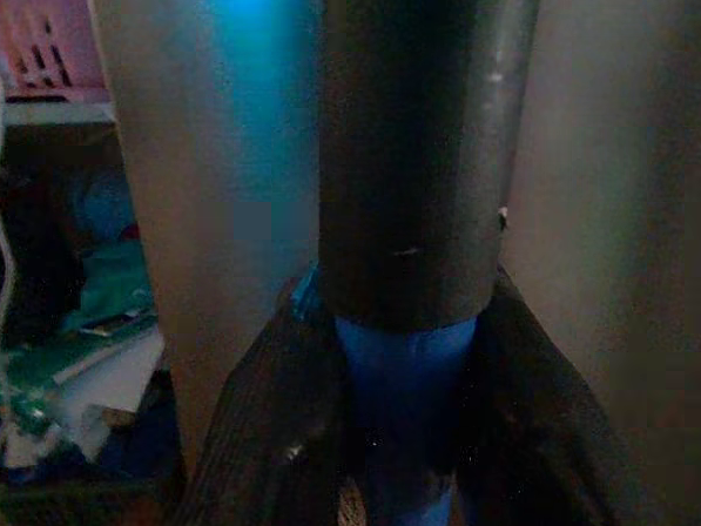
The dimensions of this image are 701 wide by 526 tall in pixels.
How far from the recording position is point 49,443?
2.164 feet

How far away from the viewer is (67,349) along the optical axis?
0.625m

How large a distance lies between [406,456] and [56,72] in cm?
56.8

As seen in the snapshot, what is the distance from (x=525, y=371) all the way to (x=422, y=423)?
0.057 feet

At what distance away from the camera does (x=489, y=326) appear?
2.63 inches

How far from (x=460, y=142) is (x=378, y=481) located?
54mm

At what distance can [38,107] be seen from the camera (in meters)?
0.496

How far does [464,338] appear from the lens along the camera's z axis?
0.212 ft

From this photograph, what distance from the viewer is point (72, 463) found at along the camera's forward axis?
69.7 cm

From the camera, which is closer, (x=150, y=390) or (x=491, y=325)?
(x=491, y=325)

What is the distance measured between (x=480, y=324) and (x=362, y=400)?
20 millimetres

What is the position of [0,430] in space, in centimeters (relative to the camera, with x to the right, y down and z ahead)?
(-49.4, 23.6, 65.7)

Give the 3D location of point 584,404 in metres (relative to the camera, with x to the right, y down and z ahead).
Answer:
(0.030, 0.018, 0.060)

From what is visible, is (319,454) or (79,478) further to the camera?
(79,478)

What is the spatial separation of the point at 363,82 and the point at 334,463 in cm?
4.7

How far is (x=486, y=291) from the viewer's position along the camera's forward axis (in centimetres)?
6.4

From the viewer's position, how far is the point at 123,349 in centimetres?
62.7

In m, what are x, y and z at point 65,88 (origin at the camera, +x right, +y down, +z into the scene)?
(-0.308, -0.188, 0.494)

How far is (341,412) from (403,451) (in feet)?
0.052

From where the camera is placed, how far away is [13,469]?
677 mm

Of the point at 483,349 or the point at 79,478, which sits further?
the point at 79,478
